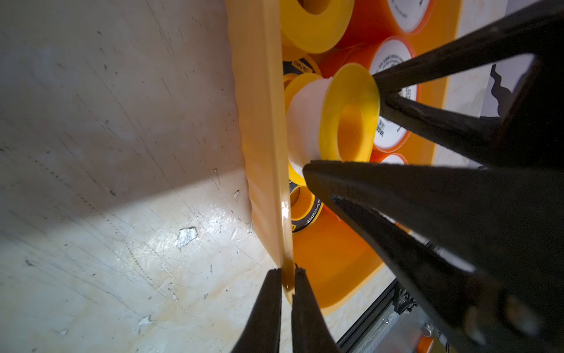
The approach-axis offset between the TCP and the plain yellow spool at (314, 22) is 5.0 centimetres.
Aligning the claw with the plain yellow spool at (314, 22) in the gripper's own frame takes 1.4 centimetres right and 10.4 centimetres up.
